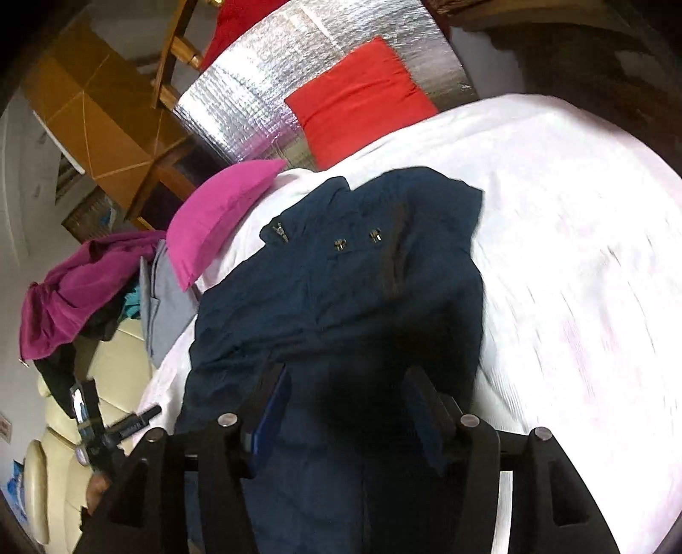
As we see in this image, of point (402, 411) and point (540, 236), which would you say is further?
point (540, 236)

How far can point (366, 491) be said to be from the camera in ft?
0.451

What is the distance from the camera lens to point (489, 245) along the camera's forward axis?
22.1cm

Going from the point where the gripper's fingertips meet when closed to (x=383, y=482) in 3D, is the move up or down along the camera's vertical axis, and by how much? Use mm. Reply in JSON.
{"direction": "down", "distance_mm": 79}

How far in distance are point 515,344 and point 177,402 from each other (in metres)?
0.556

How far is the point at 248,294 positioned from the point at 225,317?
59mm

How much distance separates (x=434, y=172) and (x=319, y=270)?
18.5cm

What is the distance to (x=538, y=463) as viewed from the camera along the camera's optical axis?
50mm

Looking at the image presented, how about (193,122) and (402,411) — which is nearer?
(402,411)

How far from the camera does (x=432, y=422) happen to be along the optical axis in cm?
7.7

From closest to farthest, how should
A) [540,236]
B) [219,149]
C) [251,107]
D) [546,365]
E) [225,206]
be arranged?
[546,365]
[540,236]
[225,206]
[251,107]
[219,149]

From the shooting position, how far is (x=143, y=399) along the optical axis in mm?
573

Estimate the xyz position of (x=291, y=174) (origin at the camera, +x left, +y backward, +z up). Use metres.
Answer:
(0.145, -0.643, 0.340)

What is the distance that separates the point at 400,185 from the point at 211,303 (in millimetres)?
379

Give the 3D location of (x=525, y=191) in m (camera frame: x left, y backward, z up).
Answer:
(-0.199, -0.222, 0.119)

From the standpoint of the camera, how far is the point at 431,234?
0.717ft

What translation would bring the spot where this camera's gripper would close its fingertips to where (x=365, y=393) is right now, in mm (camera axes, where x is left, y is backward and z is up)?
(-14, -56, -33)

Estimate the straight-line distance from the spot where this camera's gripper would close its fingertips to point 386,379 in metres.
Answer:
0.064

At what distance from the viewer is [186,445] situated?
2.61 inches

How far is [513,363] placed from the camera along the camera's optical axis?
146 millimetres

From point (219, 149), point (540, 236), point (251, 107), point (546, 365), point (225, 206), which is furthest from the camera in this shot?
point (219, 149)

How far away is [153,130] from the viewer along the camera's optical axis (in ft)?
2.225

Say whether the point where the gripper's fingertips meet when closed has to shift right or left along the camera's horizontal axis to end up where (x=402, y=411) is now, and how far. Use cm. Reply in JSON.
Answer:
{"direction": "right", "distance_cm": 3.7}

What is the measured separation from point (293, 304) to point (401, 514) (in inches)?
8.83

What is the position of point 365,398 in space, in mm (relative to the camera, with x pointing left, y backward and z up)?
(-15, -183, -73)

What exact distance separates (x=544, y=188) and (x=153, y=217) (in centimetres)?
128.5

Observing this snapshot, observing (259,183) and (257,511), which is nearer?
(257,511)
